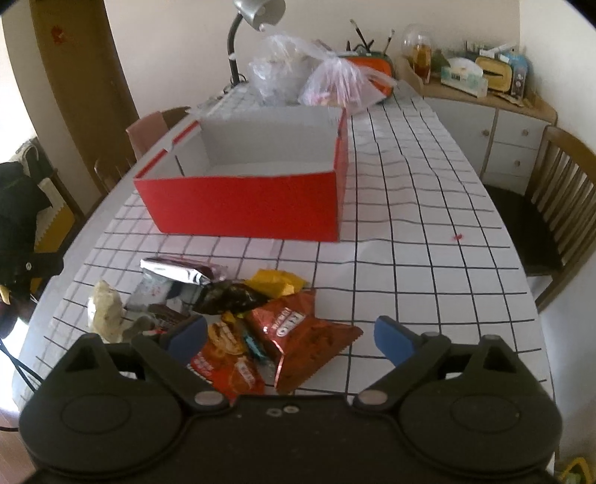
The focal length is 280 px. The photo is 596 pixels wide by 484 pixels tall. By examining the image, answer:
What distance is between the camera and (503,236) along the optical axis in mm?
304

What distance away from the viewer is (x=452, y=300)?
0.260m

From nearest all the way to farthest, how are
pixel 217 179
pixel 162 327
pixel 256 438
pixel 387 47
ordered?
1. pixel 256 438
2. pixel 162 327
3. pixel 217 179
4. pixel 387 47

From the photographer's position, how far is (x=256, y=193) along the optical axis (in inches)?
11.50

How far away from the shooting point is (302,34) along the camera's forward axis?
2.674ft

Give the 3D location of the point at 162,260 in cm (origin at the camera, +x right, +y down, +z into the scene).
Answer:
(-15.5, 0.8, 30.4)

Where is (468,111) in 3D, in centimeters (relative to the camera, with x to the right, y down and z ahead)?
(55.0, -44.8, 66.1)

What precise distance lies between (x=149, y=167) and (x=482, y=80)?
0.965 metres

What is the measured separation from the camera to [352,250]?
0.325 m

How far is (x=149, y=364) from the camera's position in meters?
0.066

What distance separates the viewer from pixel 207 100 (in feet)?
2.884

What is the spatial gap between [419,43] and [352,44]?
0.924 ft

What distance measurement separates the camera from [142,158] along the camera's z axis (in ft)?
2.048

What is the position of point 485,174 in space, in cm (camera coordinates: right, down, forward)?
(70.7, -29.1, 81.3)

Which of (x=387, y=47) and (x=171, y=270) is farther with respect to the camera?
(x=387, y=47)

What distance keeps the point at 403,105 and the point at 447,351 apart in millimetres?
762

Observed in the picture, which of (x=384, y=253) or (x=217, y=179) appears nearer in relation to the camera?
(x=217, y=179)

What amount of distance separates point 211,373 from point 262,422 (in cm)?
18.7

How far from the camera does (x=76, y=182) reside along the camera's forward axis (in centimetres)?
161.2

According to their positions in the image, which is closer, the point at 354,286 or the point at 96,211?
the point at 354,286

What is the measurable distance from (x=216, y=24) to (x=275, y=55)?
0.461 m

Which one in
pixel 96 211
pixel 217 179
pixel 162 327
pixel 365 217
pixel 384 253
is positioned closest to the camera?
pixel 162 327

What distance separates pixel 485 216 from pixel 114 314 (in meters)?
0.516
